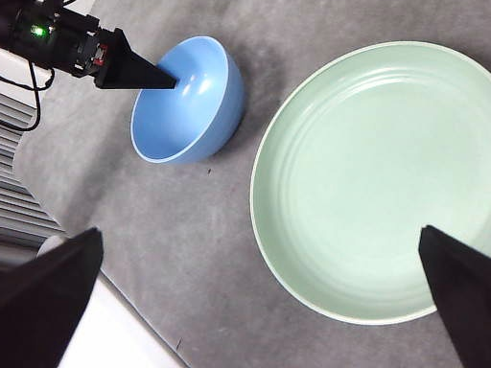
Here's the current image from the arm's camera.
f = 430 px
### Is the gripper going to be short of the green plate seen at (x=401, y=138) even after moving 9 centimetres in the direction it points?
Yes

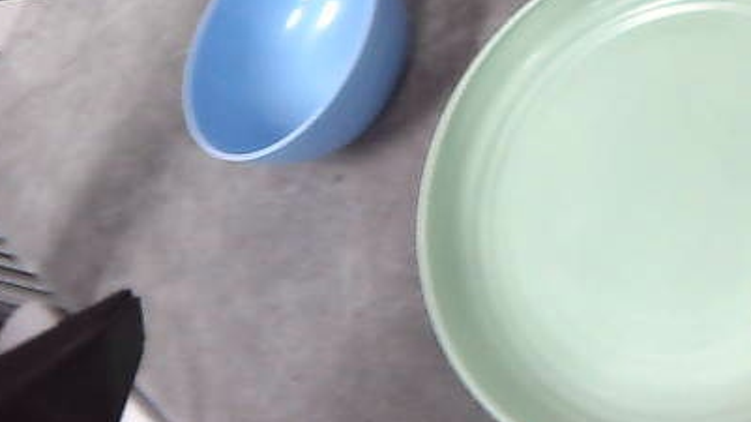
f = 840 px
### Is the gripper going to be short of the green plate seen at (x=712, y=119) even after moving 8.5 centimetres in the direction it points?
Yes

